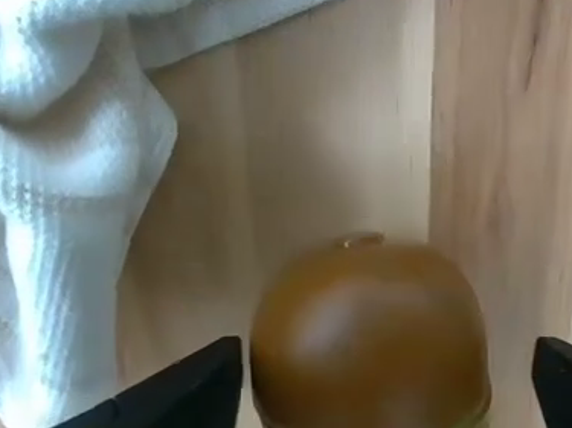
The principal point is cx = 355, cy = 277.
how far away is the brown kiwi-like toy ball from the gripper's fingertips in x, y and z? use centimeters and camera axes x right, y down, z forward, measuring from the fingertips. (-0.7, -0.7, -1.6)
